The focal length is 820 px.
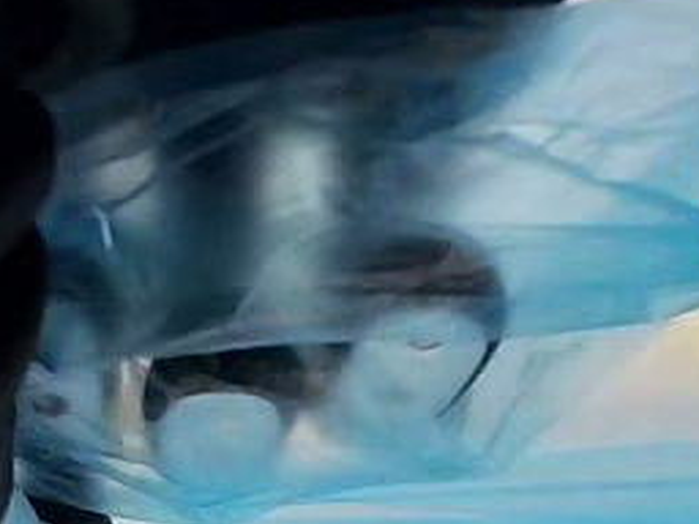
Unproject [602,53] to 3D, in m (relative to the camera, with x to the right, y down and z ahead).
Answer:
(0.023, -0.019, 0.094)

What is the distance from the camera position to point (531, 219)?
103 mm

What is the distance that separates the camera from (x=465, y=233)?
0.101 m

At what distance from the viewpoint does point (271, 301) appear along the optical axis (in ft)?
0.328

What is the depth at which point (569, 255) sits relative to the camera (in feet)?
0.352

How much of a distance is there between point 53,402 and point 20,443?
0.011m

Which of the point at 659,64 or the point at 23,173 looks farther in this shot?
the point at 659,64

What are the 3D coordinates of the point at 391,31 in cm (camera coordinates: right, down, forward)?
(0.3, -1.9, 7.9)

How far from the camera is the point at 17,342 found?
0.065 meters

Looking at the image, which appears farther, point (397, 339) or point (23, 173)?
point (397, 339)

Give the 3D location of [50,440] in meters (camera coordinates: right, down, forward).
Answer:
(-0.042, 0.025, 0.110)

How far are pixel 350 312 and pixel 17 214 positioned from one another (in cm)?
5.4

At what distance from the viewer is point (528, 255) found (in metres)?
0.106

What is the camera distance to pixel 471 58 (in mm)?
84

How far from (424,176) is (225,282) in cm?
2.4

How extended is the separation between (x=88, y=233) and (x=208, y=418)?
3.5 centimetres

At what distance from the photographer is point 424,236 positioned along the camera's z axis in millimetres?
99

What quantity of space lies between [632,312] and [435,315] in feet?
0.079

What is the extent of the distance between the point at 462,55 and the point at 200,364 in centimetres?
5.0

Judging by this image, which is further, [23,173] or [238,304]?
[238,304]

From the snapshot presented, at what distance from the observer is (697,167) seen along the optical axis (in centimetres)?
10.9
